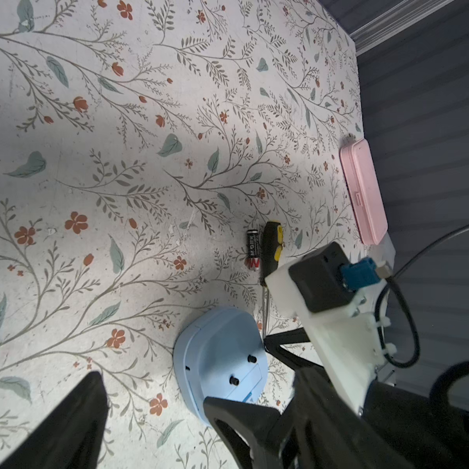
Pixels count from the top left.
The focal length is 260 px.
Operator check: the black-and-yellow screwdriver left or right of TCP?
Right.

Given the gripper's current pointing direction, how far ahead of the fingertips is the black-and-yellow screwdriver in centimetres? No need to be exact. Don't use digits.
Twenty-two centimetres.

